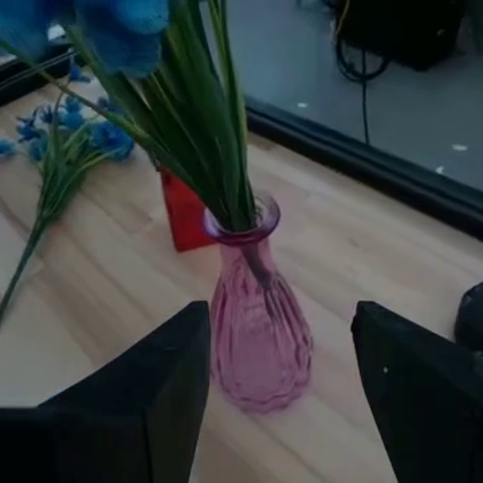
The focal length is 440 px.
For the green stem seen at (40, 226) to be centred across the width of the image, it must move to the right.
Vertical direction in the photo, the pink vase seen at (260, 330) to the green stem seen at (40, 226): up.
the green stem seen at (40, 226) is the destination; in depth from the camera, the pink vase seen at (260, 330) goes farther
If the pink vase seen at (260, 330) were picked up and set down at the green stem seen at (40, 226), it would have traveled across the image to the left.
